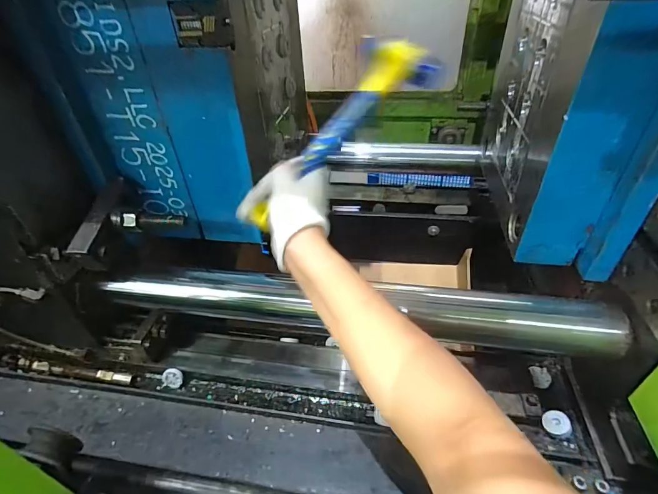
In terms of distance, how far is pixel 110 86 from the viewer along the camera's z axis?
0.399m

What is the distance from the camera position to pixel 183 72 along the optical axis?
0.380m

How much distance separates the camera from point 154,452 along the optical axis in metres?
0.452

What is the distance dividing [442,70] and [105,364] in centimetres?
101.4

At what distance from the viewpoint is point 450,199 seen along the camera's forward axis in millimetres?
853

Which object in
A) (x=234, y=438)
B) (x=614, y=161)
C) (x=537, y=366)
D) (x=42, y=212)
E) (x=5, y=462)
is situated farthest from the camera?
(x=537, y=366)

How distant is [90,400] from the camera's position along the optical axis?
50.6 cm

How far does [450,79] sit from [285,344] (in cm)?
83.7

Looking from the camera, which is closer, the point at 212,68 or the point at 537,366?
the point at 212,68

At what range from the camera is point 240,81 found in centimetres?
39.3

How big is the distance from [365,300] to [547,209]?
24.6 centimetres

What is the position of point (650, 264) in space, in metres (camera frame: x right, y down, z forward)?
(0.322, 0.018, 0.359)

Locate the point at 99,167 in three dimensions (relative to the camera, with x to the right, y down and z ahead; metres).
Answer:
(-0.282, -0.098, 0.440)

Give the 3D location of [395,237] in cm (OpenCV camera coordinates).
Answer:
(16.0, -2.2, 86.4)

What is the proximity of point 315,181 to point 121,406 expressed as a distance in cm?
42.0

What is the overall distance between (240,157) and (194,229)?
0.140 meters

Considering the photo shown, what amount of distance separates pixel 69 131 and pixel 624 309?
655mm

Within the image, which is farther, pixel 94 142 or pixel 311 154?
pixel 94 142

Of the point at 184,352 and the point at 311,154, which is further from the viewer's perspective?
the point at 184,352

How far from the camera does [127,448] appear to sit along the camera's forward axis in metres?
0.455

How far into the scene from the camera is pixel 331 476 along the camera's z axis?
42.0 centimetres

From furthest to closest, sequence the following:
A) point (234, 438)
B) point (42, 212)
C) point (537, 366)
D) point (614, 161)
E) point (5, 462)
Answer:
point (537, 366) → point (234, 438) → point (42, 212) → point (614, 161) → point (5, 462)

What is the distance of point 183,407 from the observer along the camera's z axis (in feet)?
1.615
